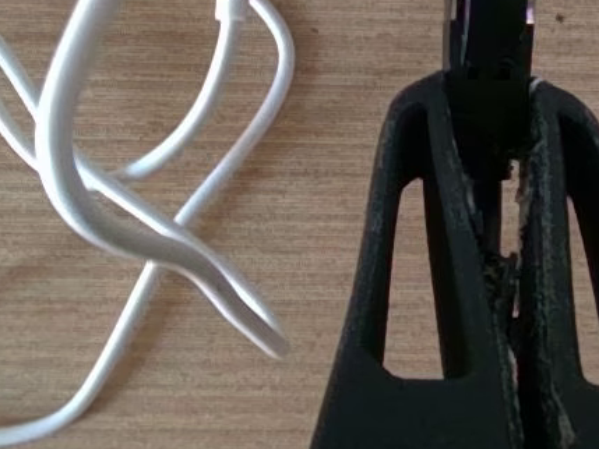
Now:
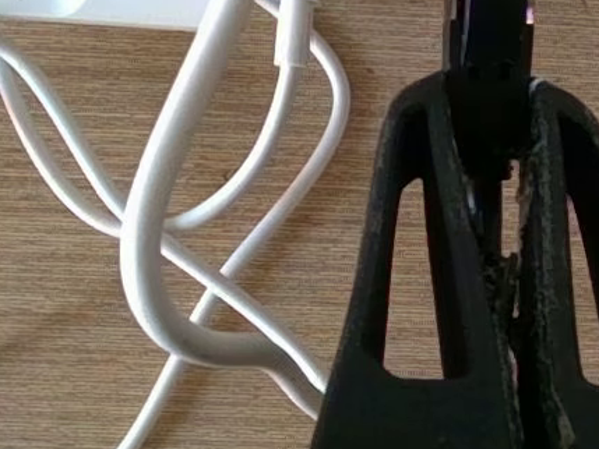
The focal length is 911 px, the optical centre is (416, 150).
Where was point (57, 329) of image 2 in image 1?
[20, 281]
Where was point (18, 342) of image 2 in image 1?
out of view
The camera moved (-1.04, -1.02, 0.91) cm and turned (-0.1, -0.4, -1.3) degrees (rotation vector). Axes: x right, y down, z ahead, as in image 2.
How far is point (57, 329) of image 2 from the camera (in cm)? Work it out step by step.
Same point in image 1: (20, 281)
Lens distortion: small
Corrected for the turn = (20, 281) rotated by (0.1, 0.4, 1.3) degrees = (25, 270)
Parallax in y = 270 - 329 = -59 px
Pixels from centre = 270 - 150 = 120 px
Depth = (focal length * move down - pixels from centre * move ahead) / parallax = (911 * (-1.02) - 120 * 0.91) / (-59) = (-929.22 - 109.2) / (-59) = -1038.42 / (-59) = 17.6 cm
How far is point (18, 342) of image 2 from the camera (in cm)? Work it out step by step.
Same point in image 1: out of view, so can't triangulate
Estimated depth ~ 17.4 cm
